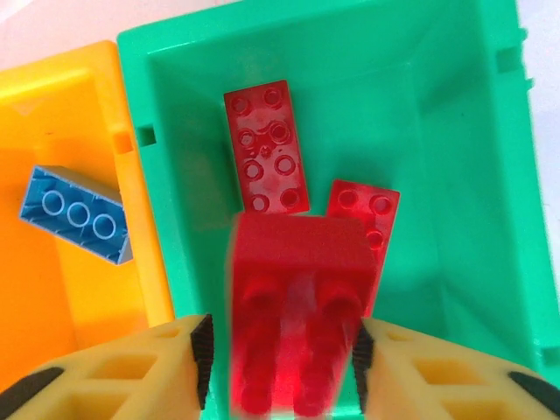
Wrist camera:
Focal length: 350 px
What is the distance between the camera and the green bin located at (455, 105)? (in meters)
0.127 meters
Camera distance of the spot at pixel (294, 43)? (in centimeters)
12.0 centimeters
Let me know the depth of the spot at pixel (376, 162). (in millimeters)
178 millimeters
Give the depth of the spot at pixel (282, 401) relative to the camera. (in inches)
3.6 inches
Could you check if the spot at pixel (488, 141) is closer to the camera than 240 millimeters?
Yes
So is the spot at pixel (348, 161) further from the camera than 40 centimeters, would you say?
No
